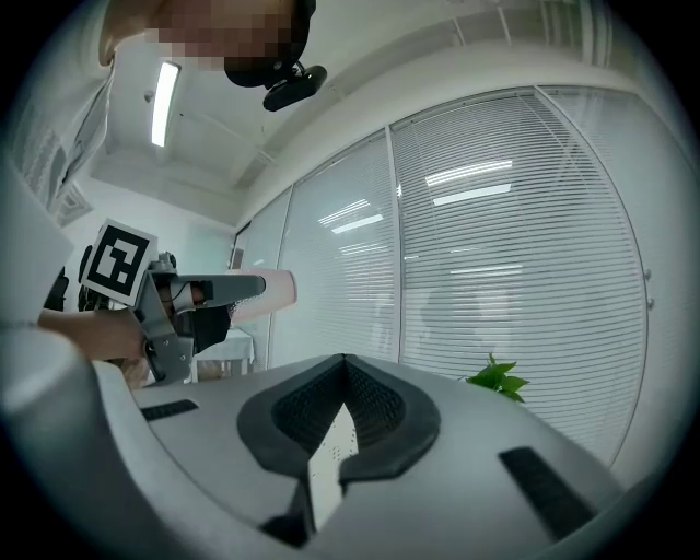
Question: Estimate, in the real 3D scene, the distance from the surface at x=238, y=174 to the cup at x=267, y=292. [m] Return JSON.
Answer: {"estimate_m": 3.619}

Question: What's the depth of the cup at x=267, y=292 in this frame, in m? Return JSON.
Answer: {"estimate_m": 0.205}

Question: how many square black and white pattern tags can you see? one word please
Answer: one

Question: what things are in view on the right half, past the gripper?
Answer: window blinds, glass panels, green leaves

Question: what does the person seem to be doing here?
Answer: handling a pale pinkish cup with a hand-held gripper

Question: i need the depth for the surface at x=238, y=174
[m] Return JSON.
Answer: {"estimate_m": 2.502}

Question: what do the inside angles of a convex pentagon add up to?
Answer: they add up to 540 degrees.

